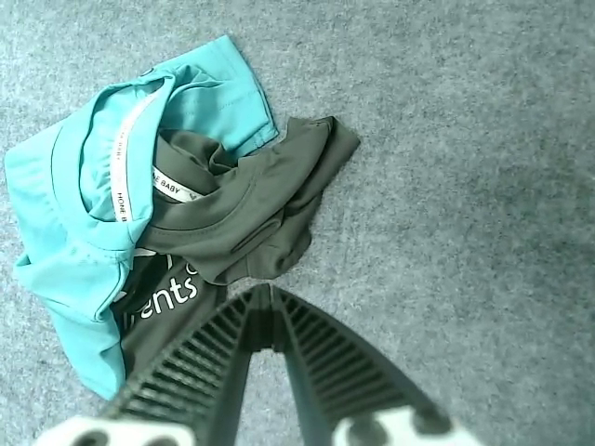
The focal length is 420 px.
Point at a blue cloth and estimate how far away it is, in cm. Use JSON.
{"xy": [79, 178], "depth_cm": 27.1}
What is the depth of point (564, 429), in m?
0.24
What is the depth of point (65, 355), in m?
0.34
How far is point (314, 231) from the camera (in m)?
0.29
